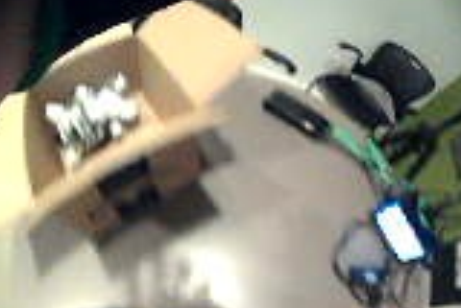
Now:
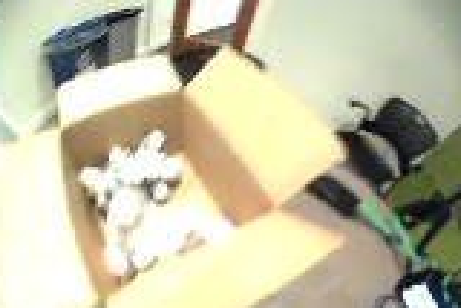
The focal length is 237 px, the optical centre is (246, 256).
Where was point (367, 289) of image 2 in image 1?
[336, 213]
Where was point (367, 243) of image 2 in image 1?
[340, 170]
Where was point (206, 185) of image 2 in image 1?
[161, 109]
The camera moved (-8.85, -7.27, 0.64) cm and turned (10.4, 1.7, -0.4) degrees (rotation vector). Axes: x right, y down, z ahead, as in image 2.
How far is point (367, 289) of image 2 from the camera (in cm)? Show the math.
Same point in image 1: (336, 213)
Lens distortion: too large to triangulate
Estimated depth ≈ 46.0 cm
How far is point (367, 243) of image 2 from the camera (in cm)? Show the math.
Same point in image 1: (340, 170)
Lens distortion: too large to triangulate
Estimated depth ≈ 52.2 cm
